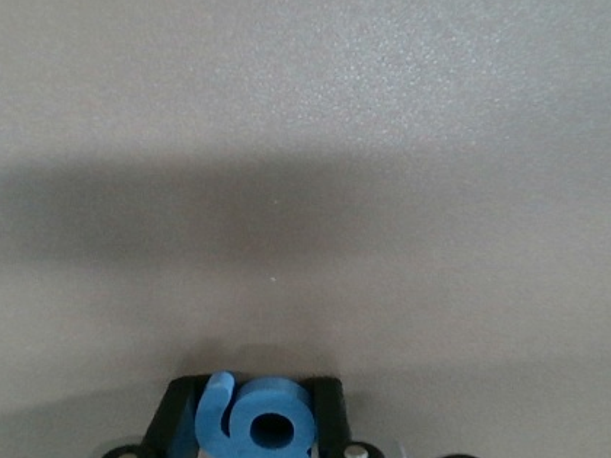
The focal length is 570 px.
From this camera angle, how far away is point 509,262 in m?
0.151

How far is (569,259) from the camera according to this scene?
5.96 inches

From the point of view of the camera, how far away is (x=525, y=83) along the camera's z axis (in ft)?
0.472

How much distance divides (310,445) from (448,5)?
11.8 cm

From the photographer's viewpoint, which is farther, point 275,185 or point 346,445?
point 275,185

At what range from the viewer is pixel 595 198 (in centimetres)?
14.9

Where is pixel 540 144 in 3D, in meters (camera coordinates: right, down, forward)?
(0.061, -0.022, 0.146)

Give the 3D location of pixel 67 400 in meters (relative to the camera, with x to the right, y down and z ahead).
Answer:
(-0.066, 0.047, 0.155)

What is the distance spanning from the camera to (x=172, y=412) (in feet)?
0.461

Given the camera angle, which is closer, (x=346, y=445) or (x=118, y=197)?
(x=346, y=445)

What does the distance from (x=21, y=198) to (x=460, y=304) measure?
12.0 centimetres

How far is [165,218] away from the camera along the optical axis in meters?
0.147

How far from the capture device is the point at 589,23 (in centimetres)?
14.2

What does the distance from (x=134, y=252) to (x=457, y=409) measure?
0.321 feet

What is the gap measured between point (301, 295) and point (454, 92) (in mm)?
66

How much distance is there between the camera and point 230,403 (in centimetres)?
14.9

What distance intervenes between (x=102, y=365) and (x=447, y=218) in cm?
10.1

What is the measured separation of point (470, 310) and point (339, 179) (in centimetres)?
5.0

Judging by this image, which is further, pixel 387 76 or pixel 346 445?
pixel 387 76

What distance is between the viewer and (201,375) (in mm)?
154

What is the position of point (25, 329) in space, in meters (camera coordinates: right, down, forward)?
(-0.076, 0.027, 0.151)
